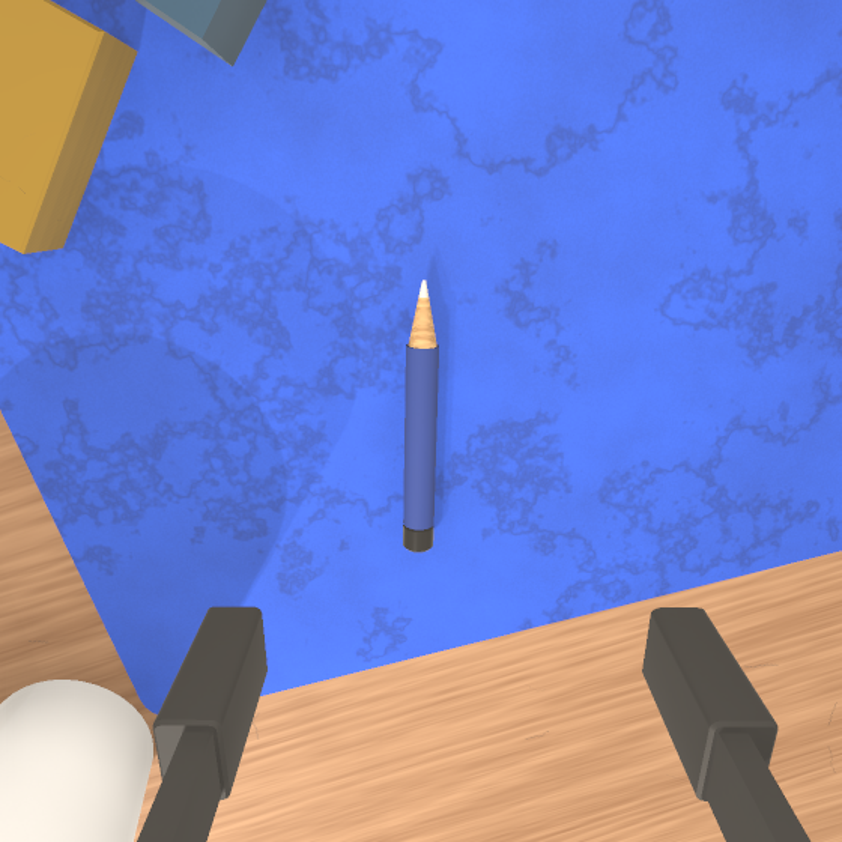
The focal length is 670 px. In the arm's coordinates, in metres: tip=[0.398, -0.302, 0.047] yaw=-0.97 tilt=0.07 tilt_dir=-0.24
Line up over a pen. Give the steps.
Pen: at (420, 429)
Going straight down, the gripper lands at: (420, 430)
Offset right in the image ≈ 0.000 m
Offset up in the image ≈ 0.000 m
Image right, in the arm's axes = (cos(yaw), sin(yaw)) = (cos(-0.97), sin(-0.97)) = (0.565, -0.825)
Image up, in the arm's axes = (-sin(yaw), cos(yaw)) = (0.825, 0.565)
Move = offset right × image right + offset up × image up = 0.000 × (0.565, -0.825) + 0.000 × (0.825, 0.565) = (0.000, 0.000) m
New position = tip + move = (0.398, -0.302) + (0.000, 0.000) = (0.398, -0.302) m
Length of the move = √(0.000² + 0.000²) = 0.000 m
Lined up before moving (within 0.02 m)? 0.000 < 0.02, so yes
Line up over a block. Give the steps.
Block: at (51, 116)
Going straight down, the gripper lands at: (420, 430)
Offset right in the image ≈ -0.095 m
Offset up in the image ≈ 0.090 m
Image right, in the arm's axes = (cos(yaw), sin(yaw)) = (cos(-0.97), sin(-0.97)) = (0.565, -0.825)
Image up, in the arm's axes = (-sin(yaw), cos(yaw)) = (0.825, 0.565)
Move = offset right × image right + offset up × image up = -0.095 × (0.565, -0.825) + 0.090 × (0.825, 0.565) = (0.021, 0.129) m
New position = tip + move = (0.398, -0.302) + (0.021, 0.129) = (0.419, -0.173) m
Length of the move = √(0.021² + 0.129²) = 0.131 m
Lined up before moving (within 0.02 m)? 0.131 ≥ 0.02, so no
